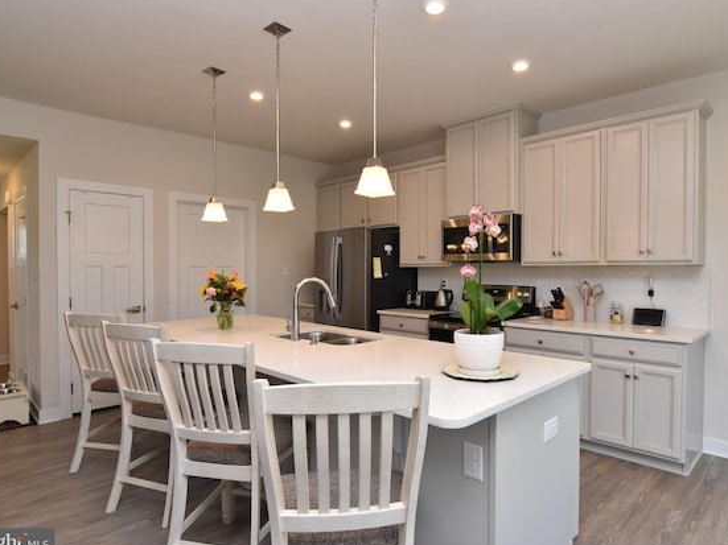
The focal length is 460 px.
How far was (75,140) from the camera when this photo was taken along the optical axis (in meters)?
4.16

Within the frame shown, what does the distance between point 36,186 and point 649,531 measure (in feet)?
16.5

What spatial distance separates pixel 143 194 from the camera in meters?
4.50

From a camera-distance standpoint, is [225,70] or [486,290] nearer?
[225,70]

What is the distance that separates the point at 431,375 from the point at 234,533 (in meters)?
1.31

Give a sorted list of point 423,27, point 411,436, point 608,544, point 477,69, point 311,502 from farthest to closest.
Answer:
point 477,69, point 423,27, point 608,544, point 311,502, point 411,436

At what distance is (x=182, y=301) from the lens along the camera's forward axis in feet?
15.6

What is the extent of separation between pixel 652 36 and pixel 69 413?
16.9 ft

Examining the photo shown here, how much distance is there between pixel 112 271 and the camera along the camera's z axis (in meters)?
4.34

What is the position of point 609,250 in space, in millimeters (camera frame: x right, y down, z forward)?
(1782, -163, 3287)

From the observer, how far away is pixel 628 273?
3.46 meters

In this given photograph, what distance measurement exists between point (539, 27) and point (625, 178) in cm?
130

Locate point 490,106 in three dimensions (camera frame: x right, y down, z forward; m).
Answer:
(1.03, -1.35, 3.74)

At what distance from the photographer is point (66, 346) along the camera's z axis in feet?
13.5

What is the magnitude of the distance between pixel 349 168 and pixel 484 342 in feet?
14.6

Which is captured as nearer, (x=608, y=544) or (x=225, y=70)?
(x=608, y=544)

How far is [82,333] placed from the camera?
2828 mm

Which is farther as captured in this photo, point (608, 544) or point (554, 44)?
point (554, 44)

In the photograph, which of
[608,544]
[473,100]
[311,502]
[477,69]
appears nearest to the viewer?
[311,502]

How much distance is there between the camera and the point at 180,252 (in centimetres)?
476

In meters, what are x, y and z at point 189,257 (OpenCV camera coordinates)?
(-1.77, -0.15, 4.83)

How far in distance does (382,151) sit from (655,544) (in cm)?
432

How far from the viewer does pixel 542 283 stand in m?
3.97
